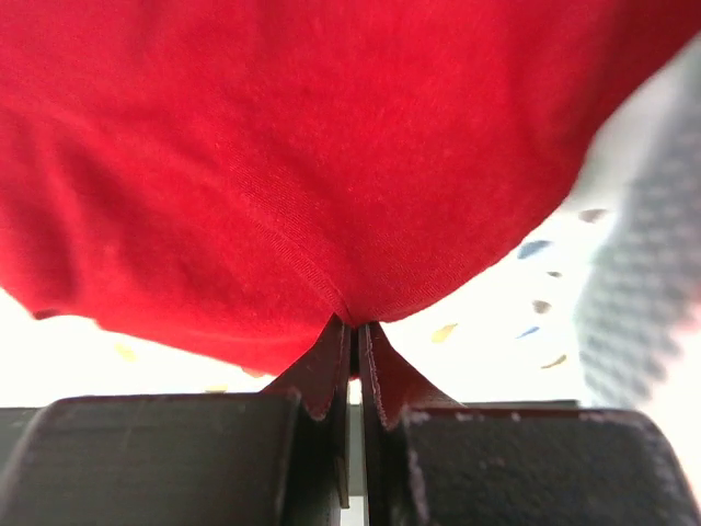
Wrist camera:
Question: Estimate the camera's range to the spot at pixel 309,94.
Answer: About 15.0 centimetres from the camera.

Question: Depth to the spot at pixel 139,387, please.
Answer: Roughly 25.8 centimetres from the viewpoint.

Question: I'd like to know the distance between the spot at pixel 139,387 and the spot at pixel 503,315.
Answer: roughly 21.5 centimetres

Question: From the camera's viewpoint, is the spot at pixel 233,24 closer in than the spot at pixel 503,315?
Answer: yes

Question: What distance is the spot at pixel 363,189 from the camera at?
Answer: 16.7 centimetres, roughly.

